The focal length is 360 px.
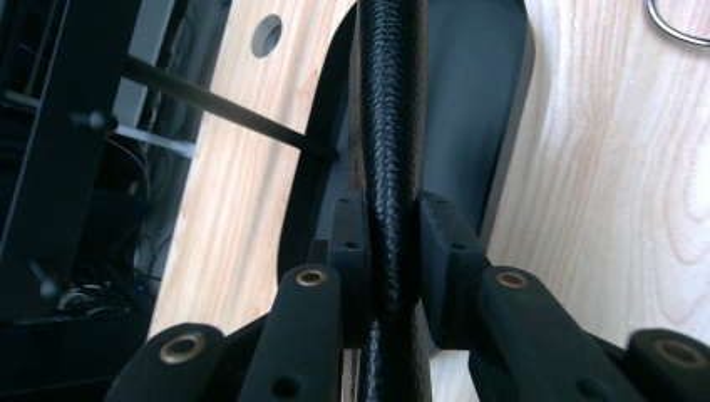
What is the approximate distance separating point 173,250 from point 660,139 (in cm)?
46.7

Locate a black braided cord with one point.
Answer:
[389,126]

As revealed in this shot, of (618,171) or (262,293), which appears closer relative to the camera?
(618,171)

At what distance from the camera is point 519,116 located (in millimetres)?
228

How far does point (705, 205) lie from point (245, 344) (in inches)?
8.74

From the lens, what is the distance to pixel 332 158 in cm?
30.7

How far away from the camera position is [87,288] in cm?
155.7

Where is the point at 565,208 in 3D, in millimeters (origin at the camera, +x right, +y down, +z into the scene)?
(122, 4, 211)

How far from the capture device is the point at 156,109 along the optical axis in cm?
146.5

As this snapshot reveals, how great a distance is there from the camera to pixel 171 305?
426mm

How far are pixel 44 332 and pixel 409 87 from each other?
1.530 meters

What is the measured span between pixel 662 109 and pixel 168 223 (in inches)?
66.48

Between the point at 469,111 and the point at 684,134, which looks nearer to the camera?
the point at 684,134

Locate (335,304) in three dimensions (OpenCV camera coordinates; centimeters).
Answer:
(-0.3, 1.8, 6.5)

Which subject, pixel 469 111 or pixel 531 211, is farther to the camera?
pixel 469 111

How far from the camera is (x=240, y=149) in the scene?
0.394 metres

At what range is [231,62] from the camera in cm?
42.7

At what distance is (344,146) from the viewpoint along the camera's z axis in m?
0.307
